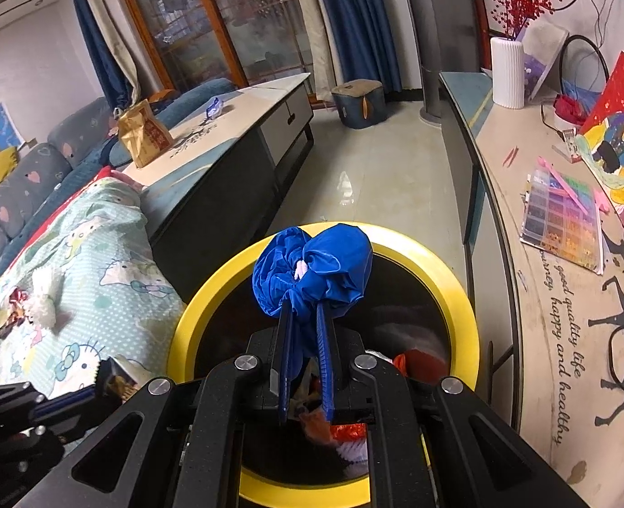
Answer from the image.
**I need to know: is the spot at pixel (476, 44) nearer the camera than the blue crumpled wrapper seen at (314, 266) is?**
nope

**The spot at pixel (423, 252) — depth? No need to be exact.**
24 cm

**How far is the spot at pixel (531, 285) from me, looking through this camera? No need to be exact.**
25 cm

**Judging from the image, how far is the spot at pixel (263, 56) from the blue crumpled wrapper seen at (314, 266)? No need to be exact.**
249 cm

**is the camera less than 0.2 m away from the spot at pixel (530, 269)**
nope

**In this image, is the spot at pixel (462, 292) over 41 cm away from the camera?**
nope

